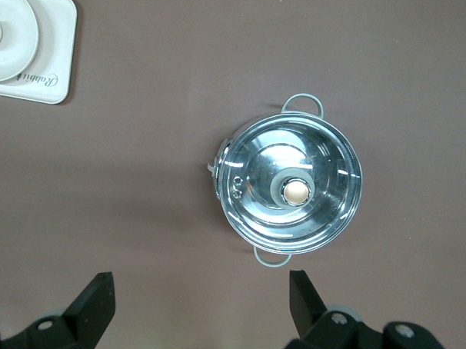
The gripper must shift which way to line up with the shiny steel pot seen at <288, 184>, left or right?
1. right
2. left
1
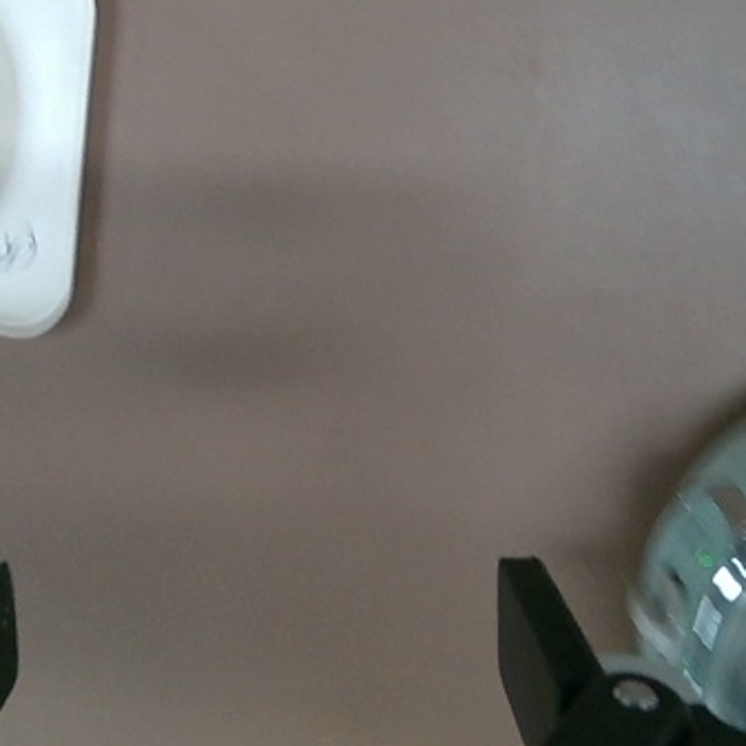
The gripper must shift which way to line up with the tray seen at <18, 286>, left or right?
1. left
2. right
1
